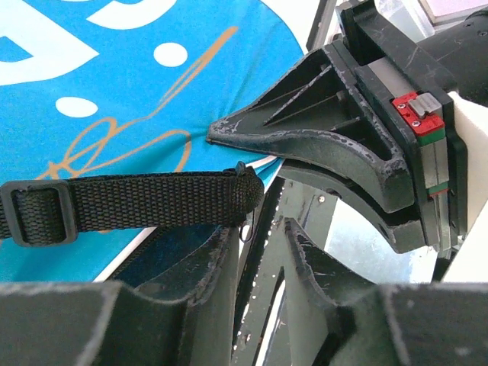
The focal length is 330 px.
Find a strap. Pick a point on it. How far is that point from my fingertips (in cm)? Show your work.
Where the fingertips would meet: at (260, 223), depth ≈ 14.9 cm
Strap: at (34, 211), depth ≈ 10.7 cm
Ahead = object depth − fingertip depth = 10.7 − 14.9 = -4.2 cm
Right of the fingertips ≈ -7.4 cm
Down from the fingertips ≈ -0.9 cm
Distance = √(ahead² + right² + down²) = √((-4.2)² + (-7.4)² + (-0.9)²) = 8.6 cm
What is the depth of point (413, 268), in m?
0.72
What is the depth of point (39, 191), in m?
0.11
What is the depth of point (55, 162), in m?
0.15
